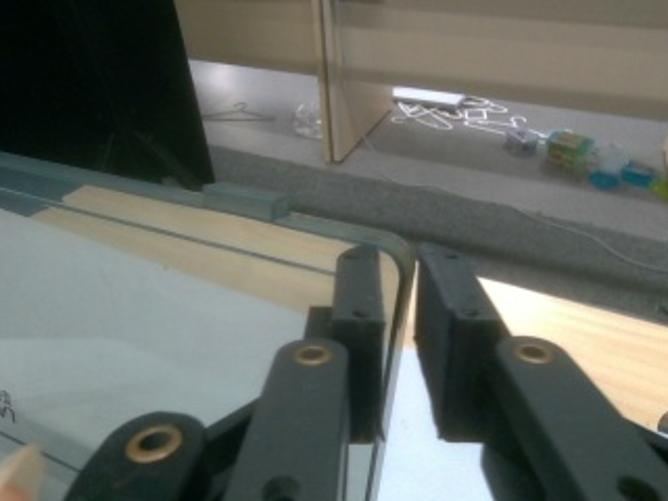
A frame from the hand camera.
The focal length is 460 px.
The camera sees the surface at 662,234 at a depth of 1.30 meters.
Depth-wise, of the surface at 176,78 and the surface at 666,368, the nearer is the surface at 666,368.
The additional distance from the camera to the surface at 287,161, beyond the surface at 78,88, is 0.72 meters.
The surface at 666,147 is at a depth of 1.61 meters.
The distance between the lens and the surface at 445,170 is 1.64 meters.
